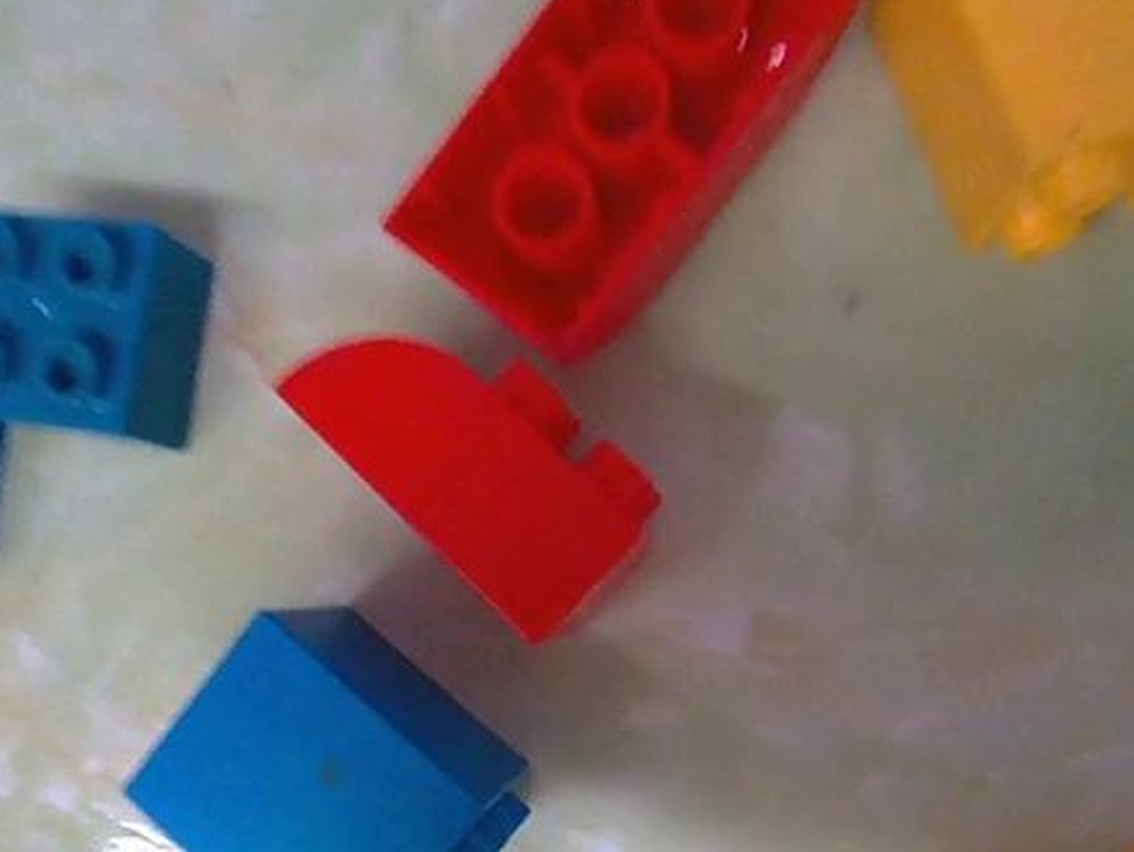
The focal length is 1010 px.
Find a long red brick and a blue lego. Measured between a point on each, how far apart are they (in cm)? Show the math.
Long red brick: pixel (630, 128), depth ≈ 13.7 cm
Blue lego: pixel (335, 778), depth ≈ 12.9 cm
Offset in the image plane ≈ 9.5 cm
Depth offset = 13.7 - 12.9 = 0.8 cm
Total distance = sqrt(offset in the image plane^2 + depth offset^2) = sqrt(9.5^2 + 0.8^2) = 9.5 cm
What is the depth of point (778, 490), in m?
0.147
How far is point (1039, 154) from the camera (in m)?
0.113
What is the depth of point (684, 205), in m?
0.130
